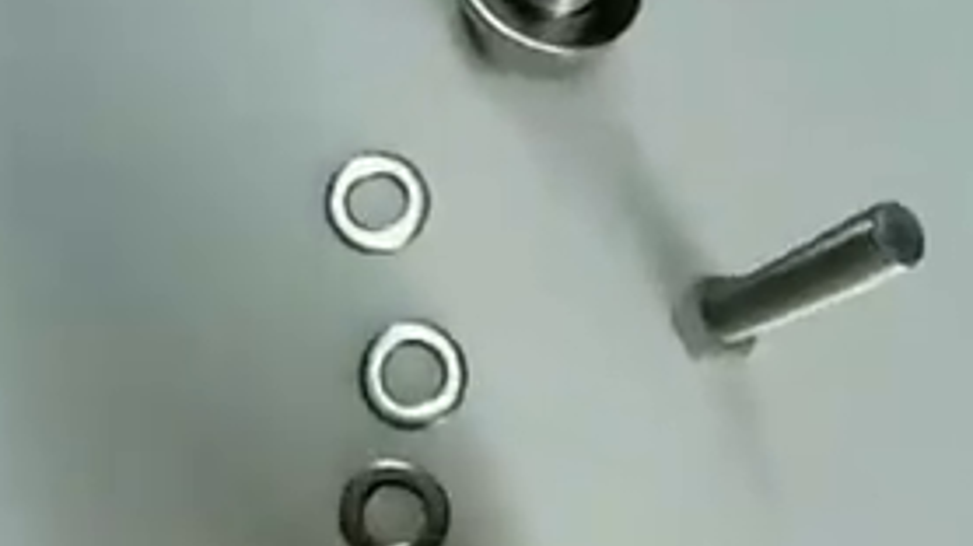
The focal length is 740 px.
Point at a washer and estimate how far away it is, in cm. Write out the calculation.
Location: (414, 414)
Edge pixels: (413, 323), (413, 428)
Span in pixels = 428 - 323 = 105 px
Physical span ≈ 1.9 cm
Distance from the camera = focal length · physical span / span in pixels = 740 · 1.9 / 105 = 13.4 cm
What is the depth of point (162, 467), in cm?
12.9
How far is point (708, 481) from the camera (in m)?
0.129
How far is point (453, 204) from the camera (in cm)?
14.0
